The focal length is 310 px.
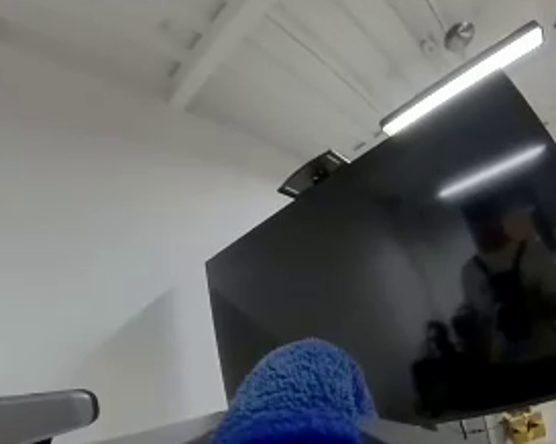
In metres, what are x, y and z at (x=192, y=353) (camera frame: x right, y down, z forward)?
(-0.362, 0.545, 1.197)

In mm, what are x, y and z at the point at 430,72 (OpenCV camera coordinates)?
(1162, -1174, 2130)

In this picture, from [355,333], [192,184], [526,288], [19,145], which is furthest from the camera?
[192,184]

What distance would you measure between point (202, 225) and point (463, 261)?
125.6cm

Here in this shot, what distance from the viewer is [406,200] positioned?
2.374 feet

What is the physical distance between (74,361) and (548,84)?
3959 millimetres

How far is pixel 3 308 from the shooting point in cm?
78.7

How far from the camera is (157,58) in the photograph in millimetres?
1708

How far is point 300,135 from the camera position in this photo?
2.569 m

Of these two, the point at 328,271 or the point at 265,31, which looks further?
the point at 265,31

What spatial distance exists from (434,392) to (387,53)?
6.929 ft

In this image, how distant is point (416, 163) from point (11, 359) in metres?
1.309

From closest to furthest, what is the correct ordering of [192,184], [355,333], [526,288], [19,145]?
[526,288] < [355,333] < [19,145] < [192,184]

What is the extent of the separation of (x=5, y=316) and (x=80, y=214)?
0.489m

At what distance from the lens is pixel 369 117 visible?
2.508 meters

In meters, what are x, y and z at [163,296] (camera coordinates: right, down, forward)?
(-0.485, 0.309, 1.238)

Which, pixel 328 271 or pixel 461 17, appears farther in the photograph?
pixel 461 17

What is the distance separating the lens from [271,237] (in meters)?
1.037

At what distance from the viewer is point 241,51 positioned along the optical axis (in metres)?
1.777

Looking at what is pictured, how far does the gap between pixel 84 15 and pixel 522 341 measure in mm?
2178

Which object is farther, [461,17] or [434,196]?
[461,17]

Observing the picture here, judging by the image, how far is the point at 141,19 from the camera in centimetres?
146.5

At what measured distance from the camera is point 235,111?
7.219ft
